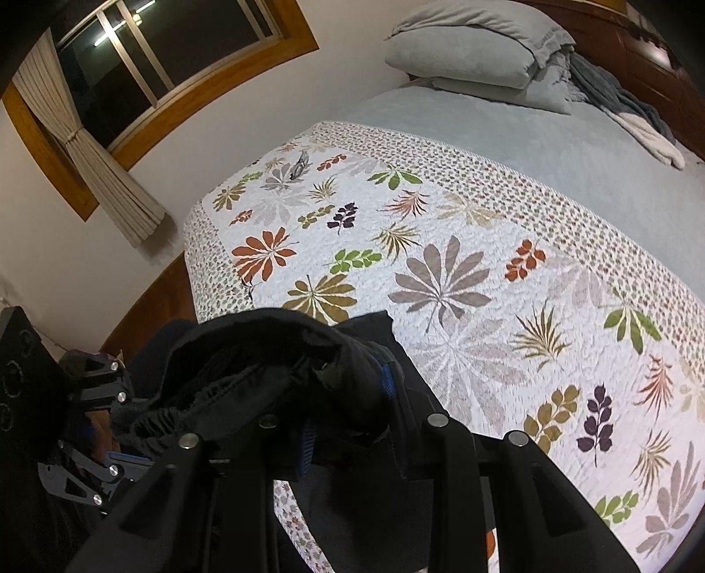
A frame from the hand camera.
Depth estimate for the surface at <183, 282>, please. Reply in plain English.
The surface at <183, 282> appears at a camera distance of 61.0 inches.
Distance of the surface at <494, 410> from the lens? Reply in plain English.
The distance from the camera to the surface at <494, 410> is 11.0 inches.
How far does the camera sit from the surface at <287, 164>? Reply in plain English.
The surface at <287, 164> appears at a camera distance of 32.2 inches.
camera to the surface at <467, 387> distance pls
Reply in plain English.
The distance from the camera to the surface at <467, 387> is 12.3 inches.
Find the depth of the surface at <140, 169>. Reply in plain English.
In camera coordinates, the surface at <140, 169> has a depth of 38.6 inches.
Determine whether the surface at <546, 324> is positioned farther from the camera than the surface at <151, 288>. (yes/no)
no
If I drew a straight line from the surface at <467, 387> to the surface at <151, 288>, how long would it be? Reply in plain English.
In the real scene, the surface at <467, 387> and the surface at <151, 288> are separated by 72.6 inches, point to point.
